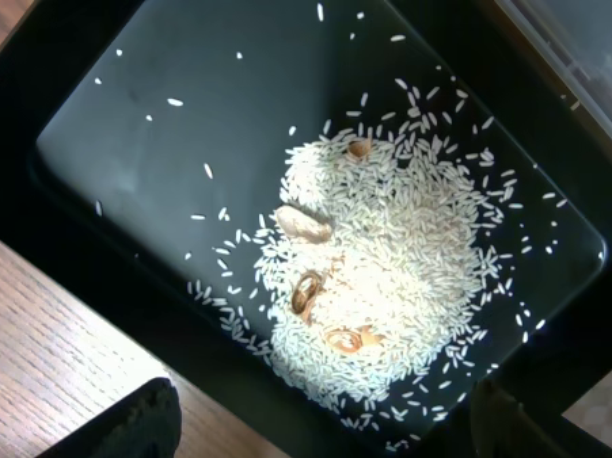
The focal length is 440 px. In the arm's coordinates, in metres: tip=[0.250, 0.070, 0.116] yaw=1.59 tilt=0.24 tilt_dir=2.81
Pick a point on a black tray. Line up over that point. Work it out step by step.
Black tray: pixel (25, 189)
Where the gripper would land: (299, 257)
Gap right in the image ≈ -0.124 m
Gap up in the image ≈ 0.033 m
Image right, in the arm's axes = (cos(yaw), sin(yaw)) = (cos(1.59), sin(1.59)) = (-0.019, 1.000)
Image up, in the arm's axes = (-sin(yaw), cos(yaw)) = (-1.000, -0.019)
Move = gap right · image right + gap up · image up = -0.124 · (-0.019, 1.000) + 0.033 · (-1.000, -0.019) = (-0.031, -0.125) m
New position = tip + move = (0.250, 0.070) + (-0.031, -0.125) = (0.219, -0.055) m
Distance to move = √((-0.031)² + (-0.125)²) = 0.129 m
Lined up to begin with (within 0.02 m)? 0.129 ≥ 0.02, so no
